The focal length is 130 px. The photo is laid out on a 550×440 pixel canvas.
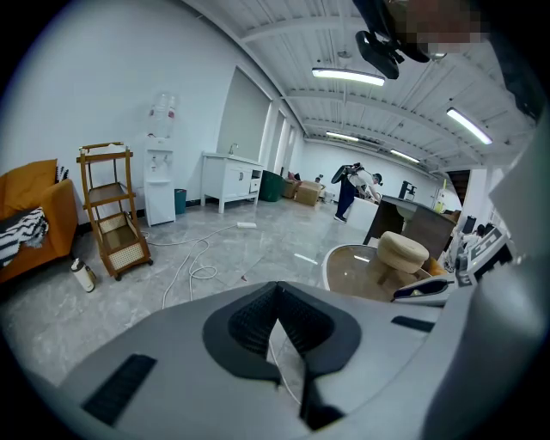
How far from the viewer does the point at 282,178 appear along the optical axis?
2657mm

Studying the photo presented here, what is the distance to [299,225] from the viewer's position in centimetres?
183.0

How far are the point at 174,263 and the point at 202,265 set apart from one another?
0.195 metres

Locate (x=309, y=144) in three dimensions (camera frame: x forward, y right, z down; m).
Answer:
(4.734, 1.450, -3.010)

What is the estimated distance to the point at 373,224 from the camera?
1382 mm

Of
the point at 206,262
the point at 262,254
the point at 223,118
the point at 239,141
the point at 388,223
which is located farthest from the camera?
the point at 239,141

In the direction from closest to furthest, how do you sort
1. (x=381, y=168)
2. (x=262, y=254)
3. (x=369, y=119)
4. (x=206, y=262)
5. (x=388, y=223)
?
(x=206, y=262)
(x=262, y=254)
(x=388, y=223)
(x=369, y=119)
(x=381, y=168)

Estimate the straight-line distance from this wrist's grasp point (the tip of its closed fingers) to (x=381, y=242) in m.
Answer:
0.519

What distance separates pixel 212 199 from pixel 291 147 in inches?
135.39

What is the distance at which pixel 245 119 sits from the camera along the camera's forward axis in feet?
6.804

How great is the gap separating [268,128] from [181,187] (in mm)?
2496

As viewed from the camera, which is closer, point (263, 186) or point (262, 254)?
point (262, 254)

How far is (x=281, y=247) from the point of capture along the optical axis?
3.903 ft

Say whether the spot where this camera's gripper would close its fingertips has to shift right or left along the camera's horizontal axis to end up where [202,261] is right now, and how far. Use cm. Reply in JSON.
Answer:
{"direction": "left", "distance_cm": 49.6}

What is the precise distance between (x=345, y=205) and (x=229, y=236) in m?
2.320

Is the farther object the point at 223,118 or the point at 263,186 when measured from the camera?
the point at 263,186

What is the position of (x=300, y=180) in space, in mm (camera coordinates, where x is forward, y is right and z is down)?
(4762, 1003, -1484)

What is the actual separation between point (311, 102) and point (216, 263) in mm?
4140

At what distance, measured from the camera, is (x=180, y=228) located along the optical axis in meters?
1.094

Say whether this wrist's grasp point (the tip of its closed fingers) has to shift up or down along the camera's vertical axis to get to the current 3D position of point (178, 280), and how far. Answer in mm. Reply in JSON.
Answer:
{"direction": "down", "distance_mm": 300}

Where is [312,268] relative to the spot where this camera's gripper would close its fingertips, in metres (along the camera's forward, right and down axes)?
(0.877, 0.302, 0.349)

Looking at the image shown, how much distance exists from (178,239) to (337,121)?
4.924 meters

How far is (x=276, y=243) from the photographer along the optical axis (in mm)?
1244

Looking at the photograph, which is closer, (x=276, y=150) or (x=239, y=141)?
(x=239, y=141)

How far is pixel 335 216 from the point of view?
2.635m

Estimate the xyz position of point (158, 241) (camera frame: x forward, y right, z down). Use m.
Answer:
(0.828, -0.924, 0.185)

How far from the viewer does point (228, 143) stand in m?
1.950
